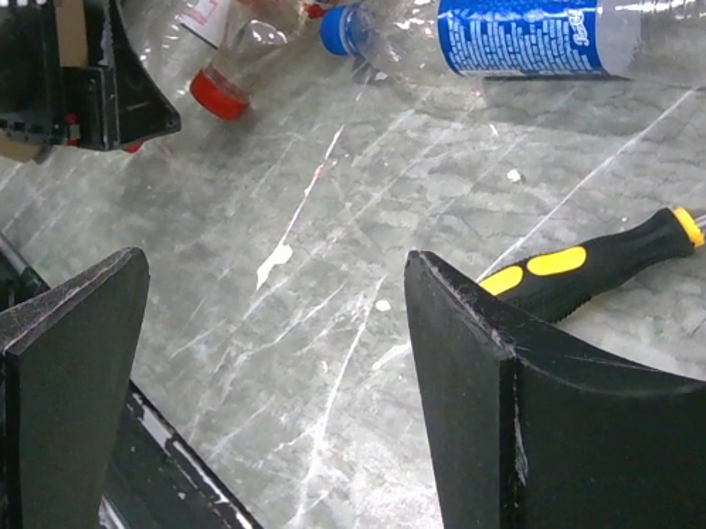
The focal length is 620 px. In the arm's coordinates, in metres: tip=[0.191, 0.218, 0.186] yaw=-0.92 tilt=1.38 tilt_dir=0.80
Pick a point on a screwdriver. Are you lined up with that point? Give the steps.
Screwdriver: pixel (546, 284)
Where the gripper would land if lowered vertically: (522, 368)
Error right in the image ~ 0.023 m
Error up in the image ~ 0.027 m
Image right, in the arm's axes = (cos(yaw), sin(yaw)) = (cos(-0.92), sin(-0.92)) = (0.606, -0.796)
Image up, in the arm's axes = (-sin(yaw), cos(yaw)) = (0.796, 0.606)
Move = error right * image right + error up * image up = 0.023 * (0.606, -0.796) + 0.027 * (0.796, 0.606) = (0.035, -0.002) m
Target = tip + move = (0.191, 0.218) + (0.035, -0.002) = (0.226, 0.216) m
Length of the move = sqrt(0.035**2 + (-0.002)**2) = 0.035 m
Lined up (within 0.02 m)? 0.035 >= 0.02, so no
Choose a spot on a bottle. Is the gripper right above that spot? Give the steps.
Bottle: pixel (671, 12)
Where the gripper would land if lowered vertically: (522, 368)
Error right in the image ~ 0.095 m
Error up in the image ~ 0.114 m
Image right, in the arm's axes = (cos(yaw), sin(yaw)) = (cos(-0.92), sin(-0.92)) = (0.606, -0.796)
Image up, in the arm's axes = (-sin(yaw), cos(yaw)) = (0.796, 0.606)
Move = error right * image right + error up * image up = 0.095 * (0.606, -0.796) + 0.114 * (0.796, 0.606) = (0.148, -0.007) m
Target = tip + move = (0.191, 0.218) + (0.148, -0.007) = (0.339, 0.211) m
Length of the move = sqrt(0.148**2 + (-0.007)**2) = 0.148 m
Lined up (within 0.02 m)? 0.148 >= 0.02, so no
